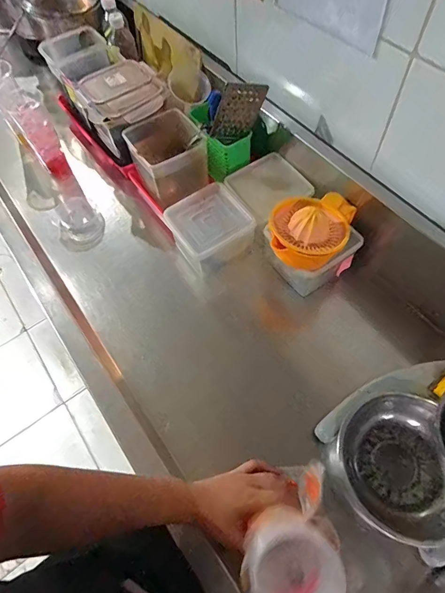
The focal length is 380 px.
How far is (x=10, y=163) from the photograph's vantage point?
131.7cm

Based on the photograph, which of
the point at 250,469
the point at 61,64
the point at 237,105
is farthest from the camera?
the point at 61,64

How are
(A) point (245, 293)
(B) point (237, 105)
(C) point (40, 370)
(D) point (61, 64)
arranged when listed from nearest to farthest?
(B) point (237, 105) < (A) point (245, 293) < (D) point (61, 64) < (C) point (40, 370)

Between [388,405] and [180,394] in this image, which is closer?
[388,405]

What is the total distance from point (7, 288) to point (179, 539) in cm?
167.3

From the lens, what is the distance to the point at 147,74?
2.711 feet

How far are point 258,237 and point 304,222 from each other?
154mm

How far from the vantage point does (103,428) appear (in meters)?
1.624

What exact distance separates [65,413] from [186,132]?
1.272 meters

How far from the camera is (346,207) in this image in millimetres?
685

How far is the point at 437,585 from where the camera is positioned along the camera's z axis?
20.42 inches

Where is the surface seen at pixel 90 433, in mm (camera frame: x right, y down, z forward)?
(-560, 582, 1597)

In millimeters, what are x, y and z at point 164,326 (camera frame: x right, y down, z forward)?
(-122, 62, 787)

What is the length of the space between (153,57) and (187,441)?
3.098 ft

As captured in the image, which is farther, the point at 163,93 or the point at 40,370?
the point at 40,370

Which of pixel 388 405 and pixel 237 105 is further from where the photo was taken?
pixel 237 105

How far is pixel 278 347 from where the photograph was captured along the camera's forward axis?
79.4 centimetres

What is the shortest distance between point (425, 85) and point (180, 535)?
742 millimetres

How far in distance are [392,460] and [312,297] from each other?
33.2 centimetres

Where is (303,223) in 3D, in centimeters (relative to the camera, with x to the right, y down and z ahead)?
(13.4, -12.2, 62.8)

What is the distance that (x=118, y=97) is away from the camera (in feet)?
2.562

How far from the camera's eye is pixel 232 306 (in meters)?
0.797

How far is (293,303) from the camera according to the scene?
79.4 centimetres
